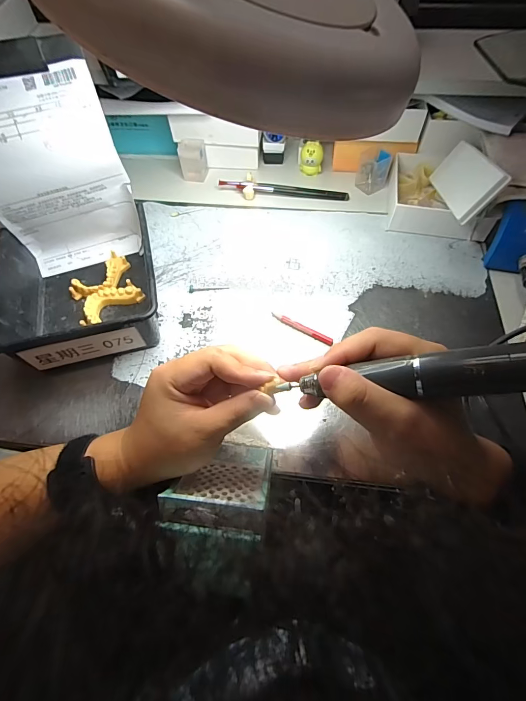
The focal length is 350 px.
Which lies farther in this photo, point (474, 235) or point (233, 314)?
point (474, 235)

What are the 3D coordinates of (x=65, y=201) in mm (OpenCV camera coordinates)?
(-223, -169, 398)

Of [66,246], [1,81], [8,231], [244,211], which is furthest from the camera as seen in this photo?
[244,211]

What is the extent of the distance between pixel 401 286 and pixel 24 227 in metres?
0.454

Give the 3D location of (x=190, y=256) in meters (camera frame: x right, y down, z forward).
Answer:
(-0.095, -0.124, 0.466)

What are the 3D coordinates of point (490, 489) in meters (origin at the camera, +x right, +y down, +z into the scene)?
(0.149, 0.091, 0.230)

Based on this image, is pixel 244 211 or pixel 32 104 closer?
pixel 32 104

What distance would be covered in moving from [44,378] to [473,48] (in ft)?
2.144

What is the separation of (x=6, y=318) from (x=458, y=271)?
51.5 centimetres

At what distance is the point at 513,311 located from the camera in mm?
403

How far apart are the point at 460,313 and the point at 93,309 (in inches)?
16.64

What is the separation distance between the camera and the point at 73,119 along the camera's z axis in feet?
1.154

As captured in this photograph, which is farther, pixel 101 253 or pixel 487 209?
pixel 101 253

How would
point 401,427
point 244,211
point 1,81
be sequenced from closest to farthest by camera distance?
1. point 401,427
2. point 1,81
3. point 244,211

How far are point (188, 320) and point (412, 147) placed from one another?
408 millimetres

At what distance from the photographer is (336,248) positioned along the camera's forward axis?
18.35 inches

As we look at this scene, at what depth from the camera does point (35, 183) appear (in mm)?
375

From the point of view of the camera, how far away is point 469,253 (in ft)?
1.499

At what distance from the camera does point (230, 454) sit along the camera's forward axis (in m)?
0.323

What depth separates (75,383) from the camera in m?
0.375

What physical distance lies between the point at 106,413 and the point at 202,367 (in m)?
0.165

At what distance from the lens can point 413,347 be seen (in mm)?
224

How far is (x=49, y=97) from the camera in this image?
34.7cm
